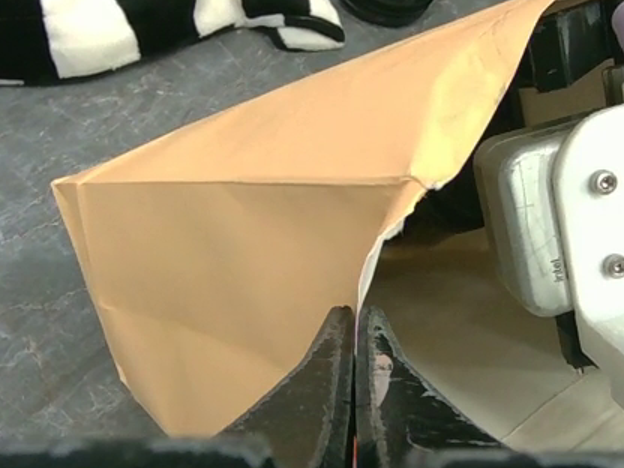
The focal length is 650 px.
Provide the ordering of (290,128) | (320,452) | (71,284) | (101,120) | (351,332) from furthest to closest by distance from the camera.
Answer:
(101,120), (71,284), (290,128), (351,332), (320,452)

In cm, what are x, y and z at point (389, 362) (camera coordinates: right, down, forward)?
(1.3, 2.1, 10.6)

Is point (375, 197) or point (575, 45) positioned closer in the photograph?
point (375, 197)

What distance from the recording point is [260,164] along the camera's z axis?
0.167 metres

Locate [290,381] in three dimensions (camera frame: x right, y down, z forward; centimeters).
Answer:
(-0.3, 2.3, 10.0)

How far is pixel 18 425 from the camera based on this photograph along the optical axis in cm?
33.1

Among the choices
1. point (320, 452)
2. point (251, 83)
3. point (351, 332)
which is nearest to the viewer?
point (320, 452)

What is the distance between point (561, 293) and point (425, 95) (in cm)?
5.6

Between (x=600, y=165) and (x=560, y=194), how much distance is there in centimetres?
1.1

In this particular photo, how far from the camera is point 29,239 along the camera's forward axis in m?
0.390

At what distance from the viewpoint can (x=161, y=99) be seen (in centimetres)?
47.3

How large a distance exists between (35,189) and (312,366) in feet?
1.156

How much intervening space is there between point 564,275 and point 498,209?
0.071 ft

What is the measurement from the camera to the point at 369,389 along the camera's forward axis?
0.314 ft

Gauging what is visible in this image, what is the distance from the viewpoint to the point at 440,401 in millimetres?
91

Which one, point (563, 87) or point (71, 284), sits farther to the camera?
point (71, 284)

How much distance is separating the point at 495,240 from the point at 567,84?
0.190 feet

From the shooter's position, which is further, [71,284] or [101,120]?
[101,120]

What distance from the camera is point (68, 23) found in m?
0.437

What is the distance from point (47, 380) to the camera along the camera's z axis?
34.6 centimetres

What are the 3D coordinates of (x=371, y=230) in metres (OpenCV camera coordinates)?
(0.013, -0.001, 0.137)

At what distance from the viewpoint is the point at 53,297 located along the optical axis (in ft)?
1.222

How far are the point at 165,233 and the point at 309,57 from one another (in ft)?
1.181
